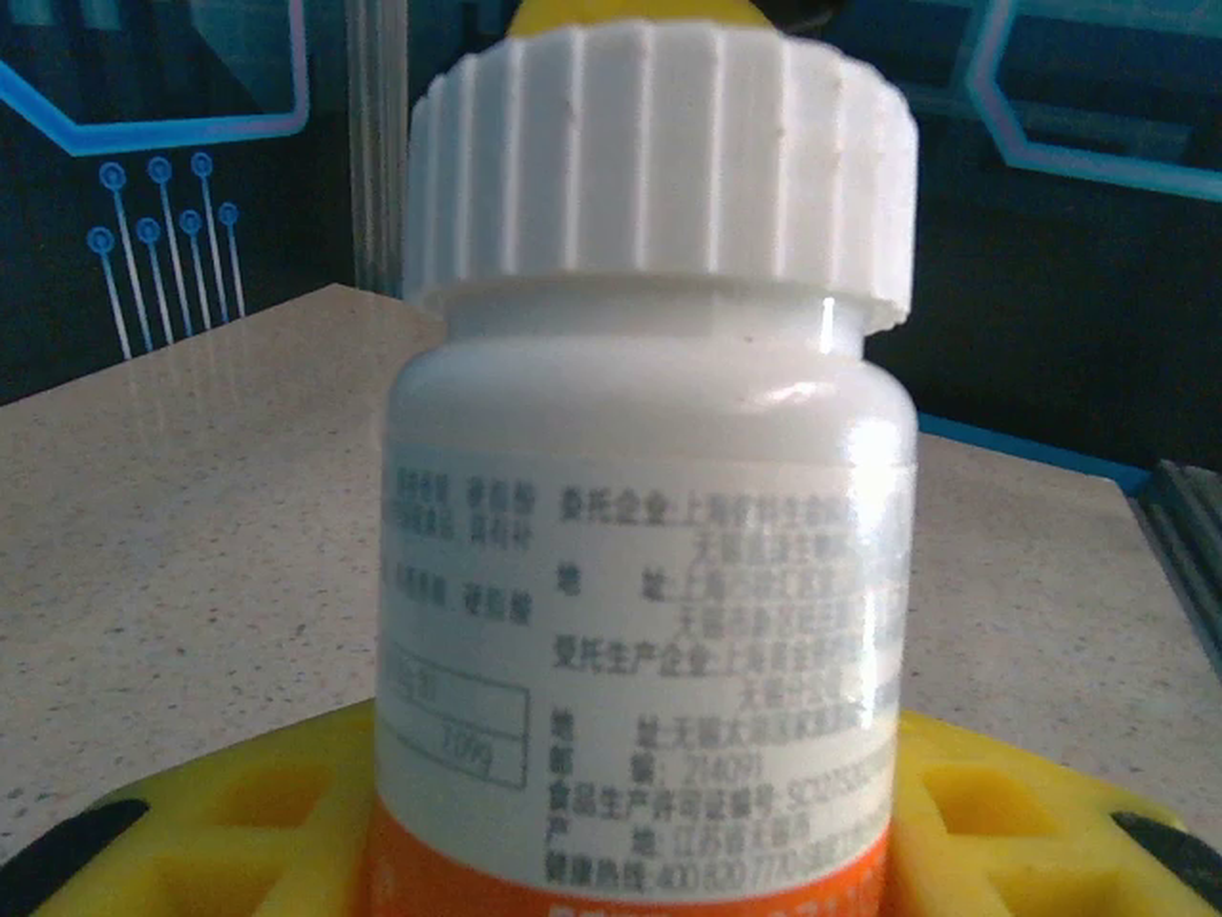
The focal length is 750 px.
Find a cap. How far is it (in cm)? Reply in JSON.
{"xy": [621, 148], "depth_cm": 4.5}
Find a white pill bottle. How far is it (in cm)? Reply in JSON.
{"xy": [652, 453], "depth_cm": 4.5}
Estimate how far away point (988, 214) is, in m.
0.566
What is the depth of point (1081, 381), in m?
0.591
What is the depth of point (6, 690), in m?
0.284
